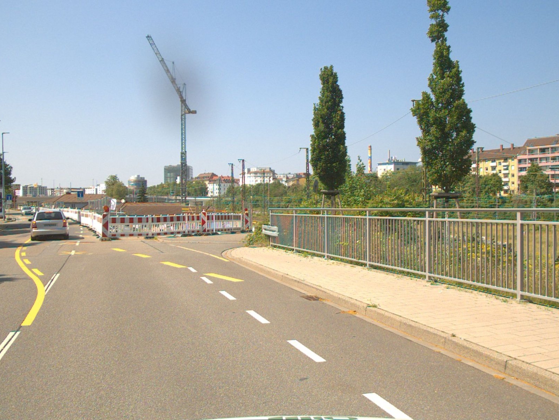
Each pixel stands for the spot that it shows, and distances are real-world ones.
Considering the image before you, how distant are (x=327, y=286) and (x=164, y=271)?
4781mm

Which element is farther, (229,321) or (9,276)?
(9,276)

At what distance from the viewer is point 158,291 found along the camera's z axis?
10544 millimetres

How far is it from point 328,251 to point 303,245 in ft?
6.69

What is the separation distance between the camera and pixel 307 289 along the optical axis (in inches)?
418

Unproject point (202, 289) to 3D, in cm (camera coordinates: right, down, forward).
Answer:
(-145, 143, 1069)

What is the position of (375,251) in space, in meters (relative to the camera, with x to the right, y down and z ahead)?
(2.19, 0.91, 12.91)

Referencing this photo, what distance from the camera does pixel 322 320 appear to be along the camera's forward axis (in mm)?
7798

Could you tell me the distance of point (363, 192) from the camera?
3226cm

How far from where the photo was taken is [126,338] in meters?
6.75

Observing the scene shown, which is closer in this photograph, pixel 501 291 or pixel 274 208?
pixel 501 291

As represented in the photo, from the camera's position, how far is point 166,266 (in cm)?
1448

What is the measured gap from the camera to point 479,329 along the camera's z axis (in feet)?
21.3

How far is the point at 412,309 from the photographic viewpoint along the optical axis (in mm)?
7812

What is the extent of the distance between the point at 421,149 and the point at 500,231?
16.3 feet

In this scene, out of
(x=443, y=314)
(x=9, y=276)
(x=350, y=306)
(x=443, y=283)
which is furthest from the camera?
(x=9, y=276)

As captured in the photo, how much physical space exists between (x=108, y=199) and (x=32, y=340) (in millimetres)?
27205

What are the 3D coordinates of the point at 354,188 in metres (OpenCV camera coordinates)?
(4.44, -1.21, 33.48)

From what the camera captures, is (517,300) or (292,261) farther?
(292,261)

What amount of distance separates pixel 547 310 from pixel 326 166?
12907 millimetres

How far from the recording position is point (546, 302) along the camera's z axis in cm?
843

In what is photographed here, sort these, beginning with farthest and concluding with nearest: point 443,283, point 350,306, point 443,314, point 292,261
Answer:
point 292,261 > point 443,283 > point 350,306 > point 443,314

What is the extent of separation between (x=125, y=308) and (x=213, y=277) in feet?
12.8
